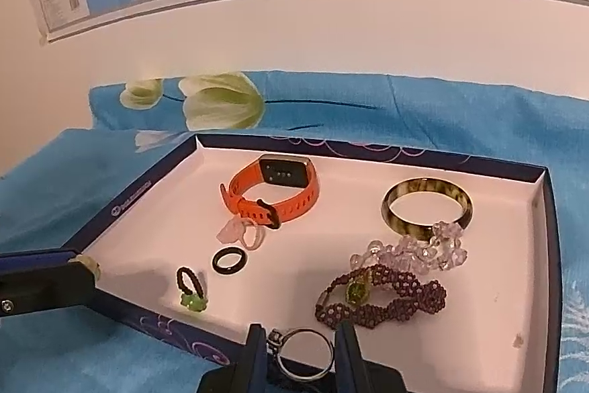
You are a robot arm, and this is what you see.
Input: At a constant speed, which of the green flower seen at (222,99) or the orange watch would the camera reach later if heading straight for it?
Output: the green flower
Input: Towing the green flower seen at (222,99) and the orange watch away from the lens together, is the green flower seen at (222,99) the trailing one?
Output: no
